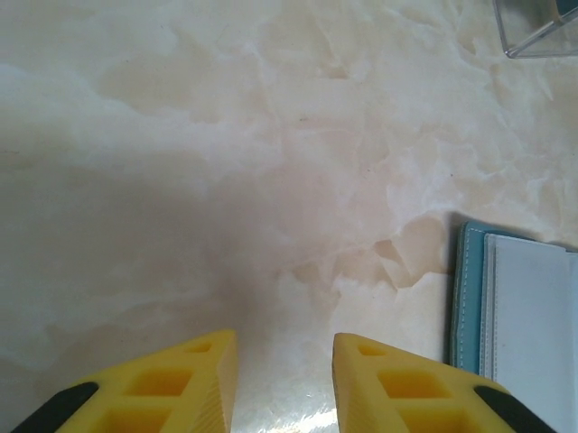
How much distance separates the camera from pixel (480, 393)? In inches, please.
2.4 in

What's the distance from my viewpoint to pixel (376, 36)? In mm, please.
146 mm

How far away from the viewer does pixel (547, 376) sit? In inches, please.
6.3 in

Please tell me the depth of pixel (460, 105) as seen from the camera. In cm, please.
16.7 cm

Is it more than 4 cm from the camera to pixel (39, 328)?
Yes

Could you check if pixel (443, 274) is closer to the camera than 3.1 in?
No

